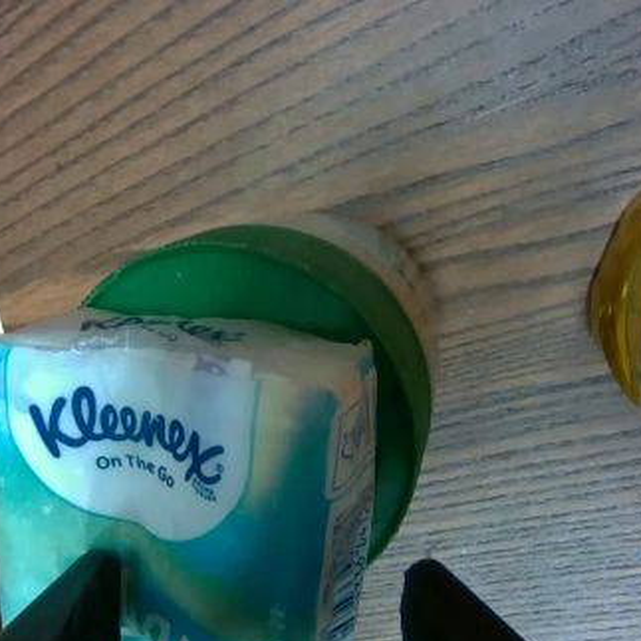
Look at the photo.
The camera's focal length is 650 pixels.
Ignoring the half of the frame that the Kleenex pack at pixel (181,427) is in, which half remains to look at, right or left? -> Right.
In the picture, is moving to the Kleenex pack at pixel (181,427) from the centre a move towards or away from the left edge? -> Towards.
